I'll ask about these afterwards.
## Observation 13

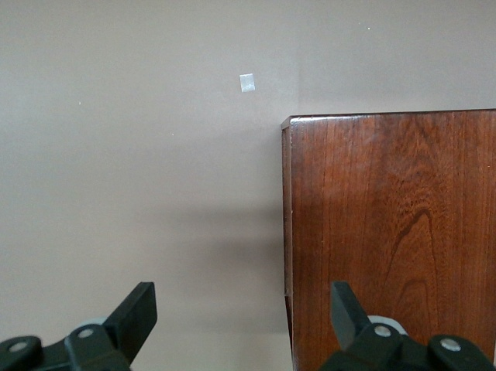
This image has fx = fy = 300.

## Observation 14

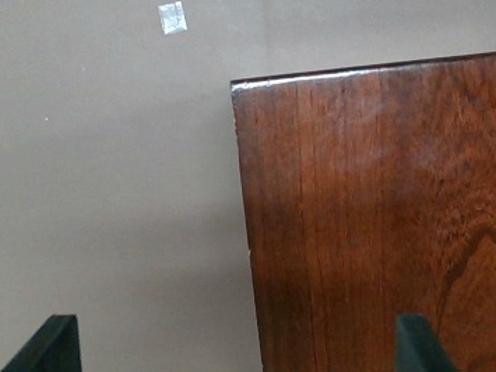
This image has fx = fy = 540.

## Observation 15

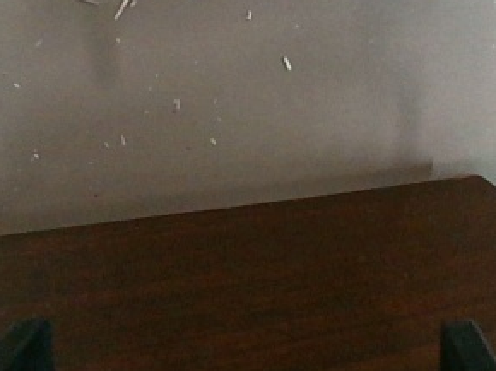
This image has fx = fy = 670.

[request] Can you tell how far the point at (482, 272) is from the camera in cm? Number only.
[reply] 23.2
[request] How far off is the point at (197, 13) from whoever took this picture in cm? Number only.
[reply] 23.2
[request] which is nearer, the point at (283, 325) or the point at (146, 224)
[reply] point at (283, 325)
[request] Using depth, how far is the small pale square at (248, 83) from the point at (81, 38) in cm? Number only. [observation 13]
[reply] 31.4
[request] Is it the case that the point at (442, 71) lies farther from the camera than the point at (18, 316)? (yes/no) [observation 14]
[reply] No
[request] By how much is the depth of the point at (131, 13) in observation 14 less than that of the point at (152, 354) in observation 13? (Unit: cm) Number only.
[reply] 9.9
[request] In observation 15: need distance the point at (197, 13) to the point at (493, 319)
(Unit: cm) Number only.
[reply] 14.2
